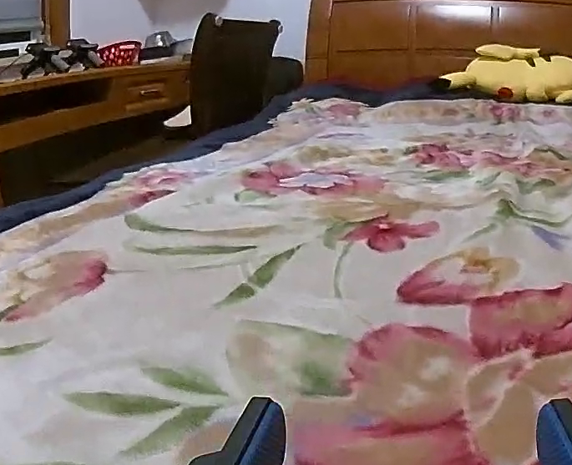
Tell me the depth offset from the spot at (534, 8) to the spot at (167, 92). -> 0.40 meters
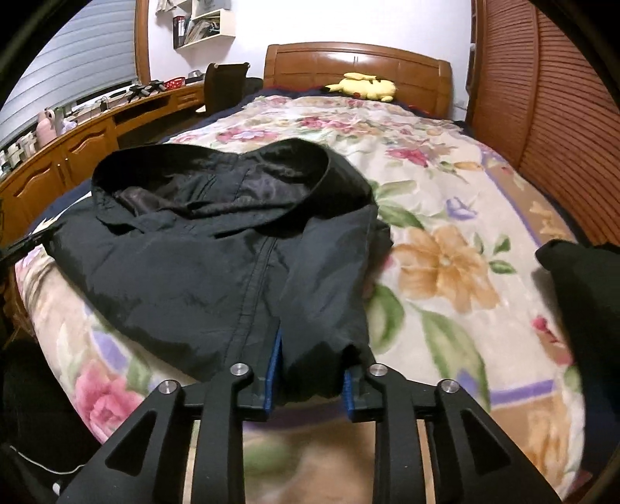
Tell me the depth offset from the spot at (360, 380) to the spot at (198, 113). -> 1.26 meters
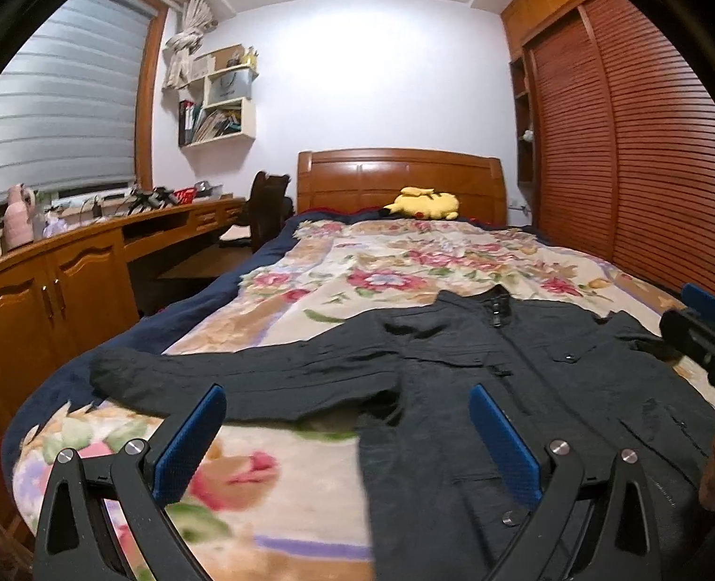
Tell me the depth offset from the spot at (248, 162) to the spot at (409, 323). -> -1.43 meters
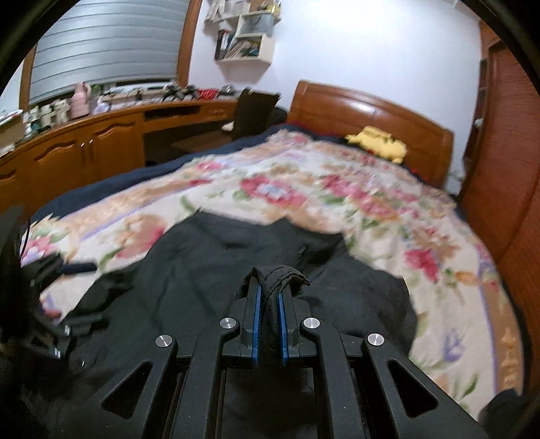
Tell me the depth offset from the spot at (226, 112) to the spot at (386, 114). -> -0.27 meters
